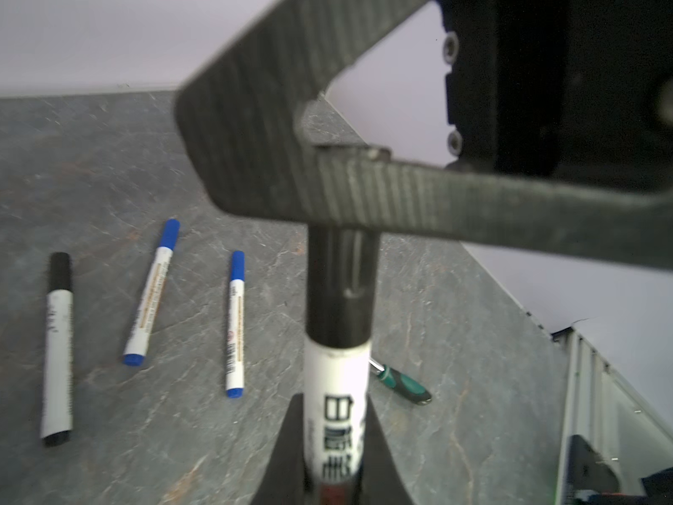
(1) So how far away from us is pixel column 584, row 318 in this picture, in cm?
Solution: Around 55.7 centimeters.
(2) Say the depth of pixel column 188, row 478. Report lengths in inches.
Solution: Around 8.0 inches.
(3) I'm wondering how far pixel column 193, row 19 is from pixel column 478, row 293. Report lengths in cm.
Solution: Around 58.9 centimeters.
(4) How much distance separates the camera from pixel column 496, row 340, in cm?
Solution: Around 44.7 centimeters.
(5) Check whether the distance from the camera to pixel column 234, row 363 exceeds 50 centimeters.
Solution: No.
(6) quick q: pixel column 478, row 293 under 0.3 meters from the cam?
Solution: No.
